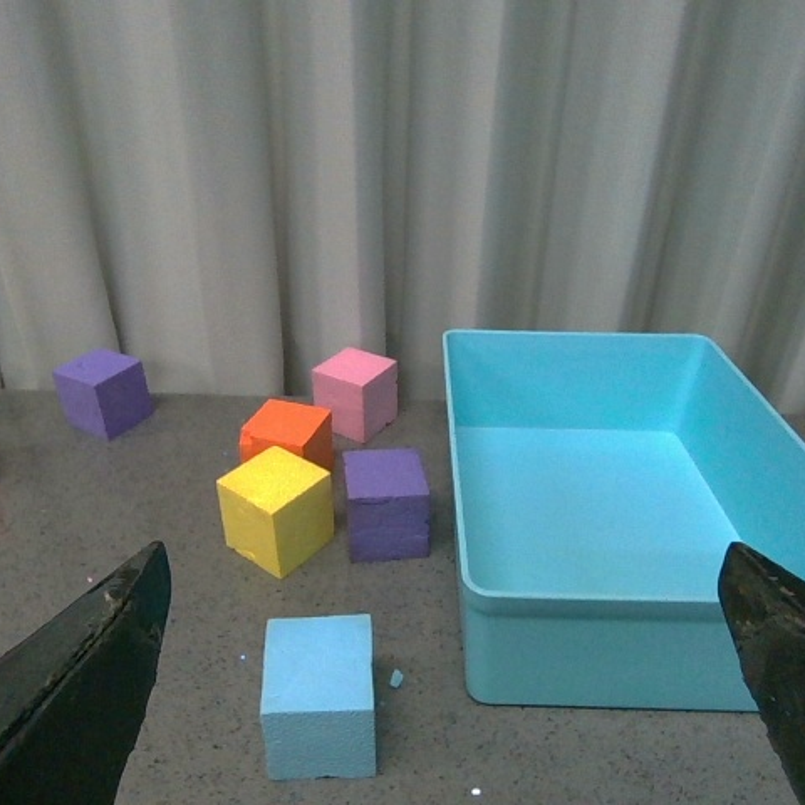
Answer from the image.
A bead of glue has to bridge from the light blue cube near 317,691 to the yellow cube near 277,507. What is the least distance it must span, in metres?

0.09 meters

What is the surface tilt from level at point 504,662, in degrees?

86 deg

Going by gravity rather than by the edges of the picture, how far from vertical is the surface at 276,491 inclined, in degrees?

88 deg

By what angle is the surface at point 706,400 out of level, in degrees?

84 deg

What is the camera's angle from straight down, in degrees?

60 deg

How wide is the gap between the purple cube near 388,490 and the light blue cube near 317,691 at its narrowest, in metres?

0.10 meters

